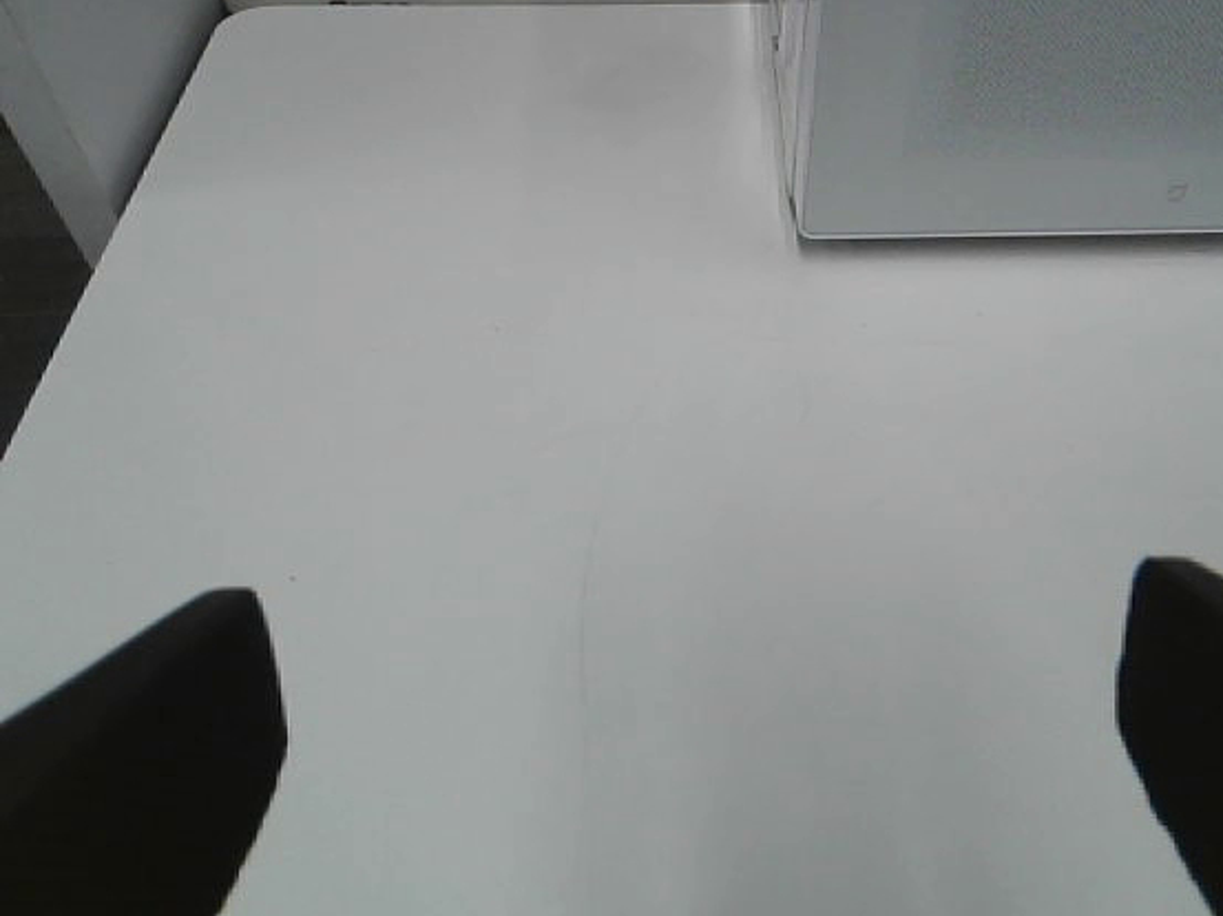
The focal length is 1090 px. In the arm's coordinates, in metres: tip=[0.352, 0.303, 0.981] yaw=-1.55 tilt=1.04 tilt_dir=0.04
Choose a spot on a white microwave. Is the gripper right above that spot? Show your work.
White microwave: at (1106, 100)
Going straight down, the gripper lands: below the image
Error right in the image ≈ 0.171 m
Error up in the image ≈ 0.356 m
Image right, in the arm's axes = (cos(yaw), sin(yaw)) = (cos(-1.55), sin(-1.55)) = (0.021, -1.000)
Image up, in the arm's axes = (-sin(yaw), cos(yaw)) = (1.000, 0.021)
Move = error right * image right + error up * image up = 0.171 * (0.021, -1.000) + 0.356 * (1.000, 0.021) = (0.360, -0.164) m
New position = tip + move = (0.352, 0.303) + (0.360, -0.164) = (0.712, 0.139) m
Distance to move = sqrt(0.360^2 + (-0.164)^2) = 0.396 m
Lined up (within 0.02 m)? 0.396 >= 0.02, so no
